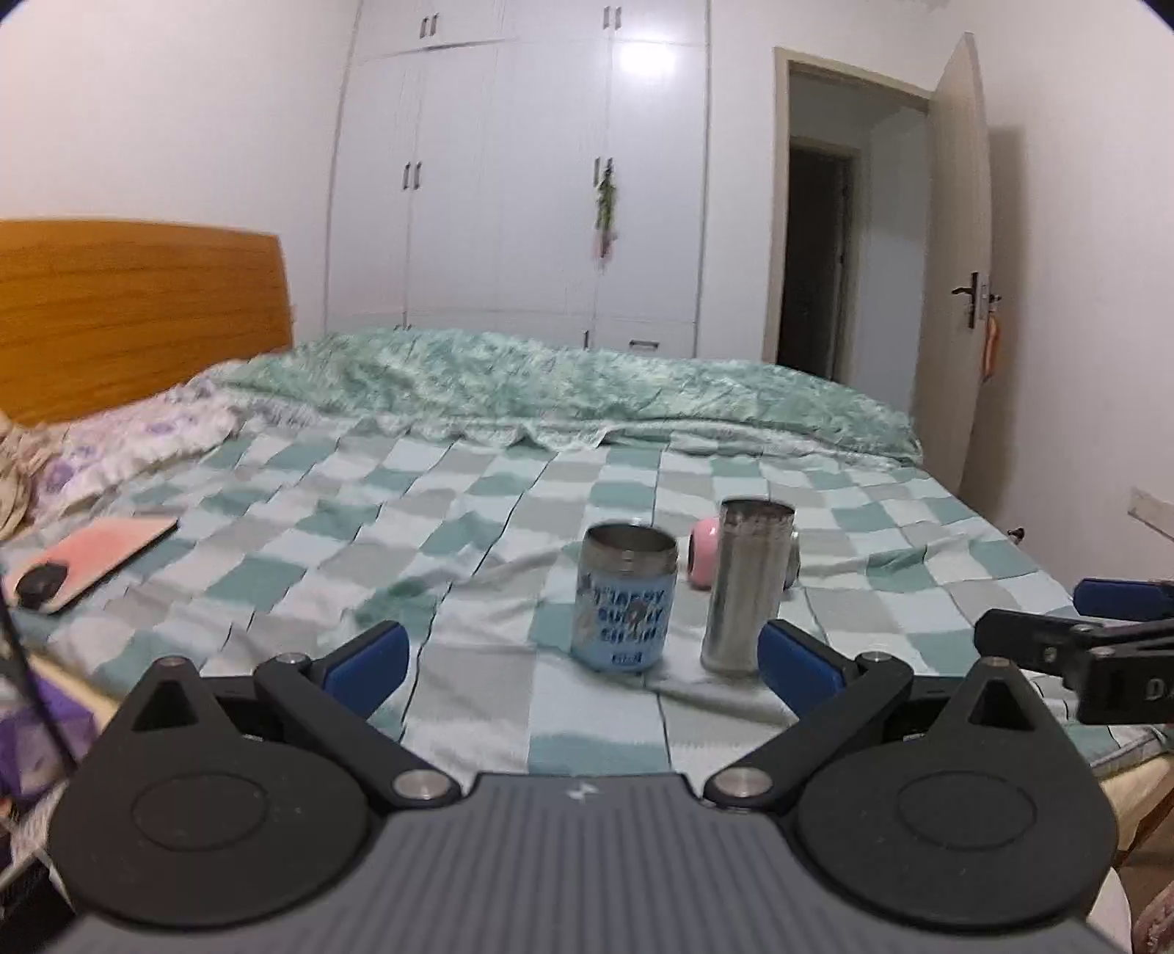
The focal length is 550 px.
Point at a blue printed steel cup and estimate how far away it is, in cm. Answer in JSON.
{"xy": [625, 588], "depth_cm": 40.6}
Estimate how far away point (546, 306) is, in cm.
219.6
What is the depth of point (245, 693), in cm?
8.2
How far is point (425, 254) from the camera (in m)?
2.169
